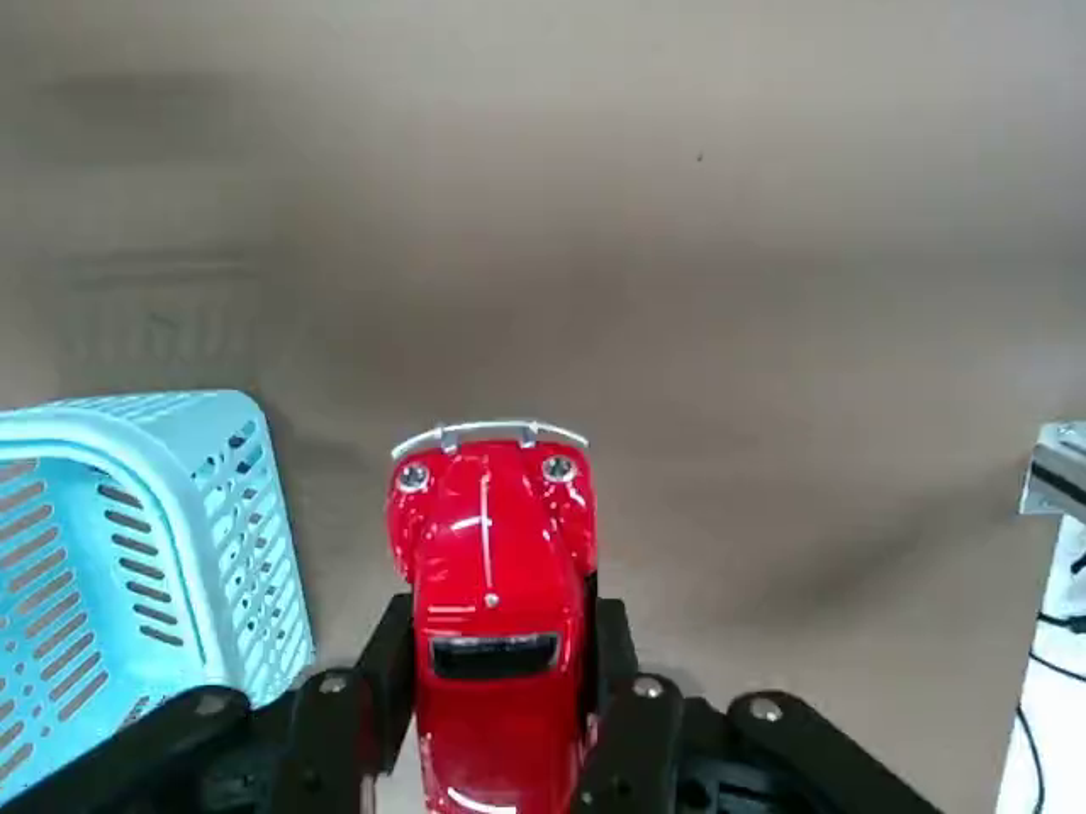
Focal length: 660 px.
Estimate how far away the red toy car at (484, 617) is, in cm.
13.4
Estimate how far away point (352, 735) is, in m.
0.087
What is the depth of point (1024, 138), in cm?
42.9
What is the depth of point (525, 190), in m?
0.443
